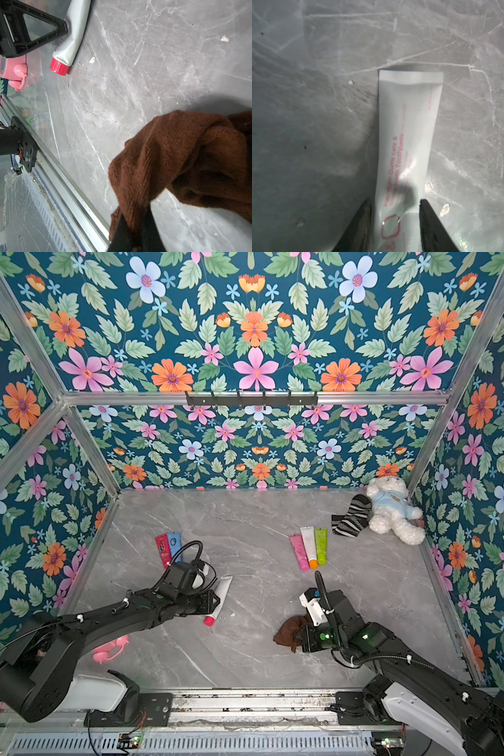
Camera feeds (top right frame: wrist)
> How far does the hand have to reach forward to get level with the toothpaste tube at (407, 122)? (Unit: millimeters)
32 millimeters.
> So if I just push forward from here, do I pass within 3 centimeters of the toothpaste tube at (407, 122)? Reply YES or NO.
NO.
